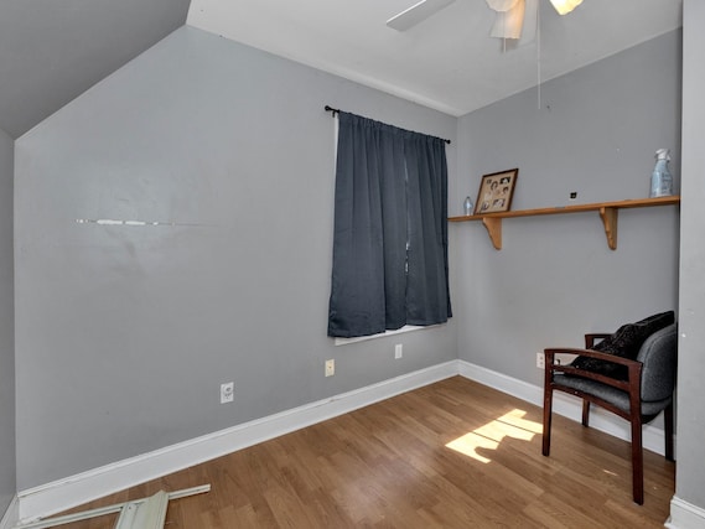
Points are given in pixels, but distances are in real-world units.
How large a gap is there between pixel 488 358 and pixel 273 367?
189 cm

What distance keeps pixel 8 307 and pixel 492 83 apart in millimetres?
3173

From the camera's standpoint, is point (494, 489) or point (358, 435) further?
point (358, 435)

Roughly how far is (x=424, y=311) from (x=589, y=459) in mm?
1442

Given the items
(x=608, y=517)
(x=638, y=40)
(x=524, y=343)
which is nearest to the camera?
(x=608, y=517)

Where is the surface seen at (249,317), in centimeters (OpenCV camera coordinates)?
(-63, 33, 219)

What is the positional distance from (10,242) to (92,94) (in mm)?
775

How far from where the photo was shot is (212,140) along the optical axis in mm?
2049

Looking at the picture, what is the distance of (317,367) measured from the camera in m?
2.47

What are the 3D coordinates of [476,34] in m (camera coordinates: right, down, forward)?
(0.73, -1.34, 2.00)

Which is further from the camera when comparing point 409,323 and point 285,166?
point 409,323

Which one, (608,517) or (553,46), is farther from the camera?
(553,46)

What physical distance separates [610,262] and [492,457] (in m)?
1.49

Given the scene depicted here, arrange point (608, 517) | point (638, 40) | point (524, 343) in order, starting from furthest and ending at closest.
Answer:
point (524, 343) > point (638, 40) > point (608, 517)

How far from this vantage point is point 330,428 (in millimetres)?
2383

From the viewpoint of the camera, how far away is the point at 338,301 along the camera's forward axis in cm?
250

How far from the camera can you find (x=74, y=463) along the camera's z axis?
1739mm

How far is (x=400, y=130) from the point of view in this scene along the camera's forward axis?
9.21 ft

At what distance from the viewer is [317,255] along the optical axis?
2454 mm

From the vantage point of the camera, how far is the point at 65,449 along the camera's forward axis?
67.6 inches

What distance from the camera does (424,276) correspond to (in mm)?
2945

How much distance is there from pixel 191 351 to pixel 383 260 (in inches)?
56.8

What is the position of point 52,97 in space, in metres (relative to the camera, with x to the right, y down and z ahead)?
(-1.27, -0.71, 1.53)
